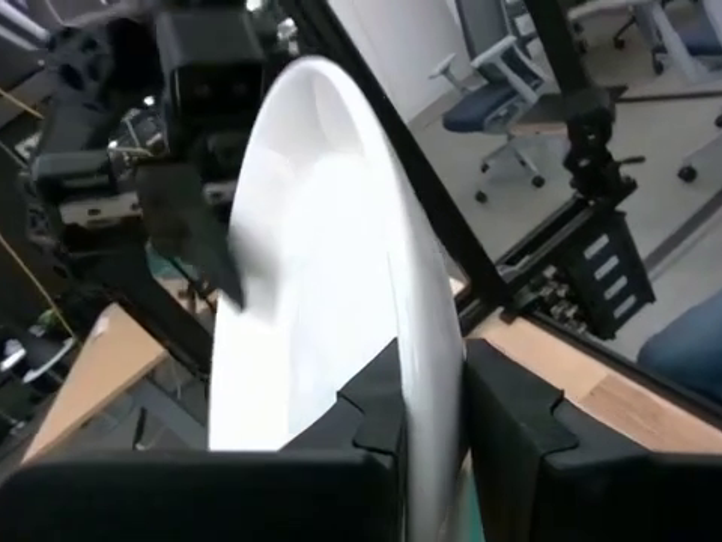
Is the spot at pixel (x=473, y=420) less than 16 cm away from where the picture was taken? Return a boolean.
true
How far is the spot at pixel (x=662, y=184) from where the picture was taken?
about 201.4 cm
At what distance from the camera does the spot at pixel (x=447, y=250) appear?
about 65.4 cm
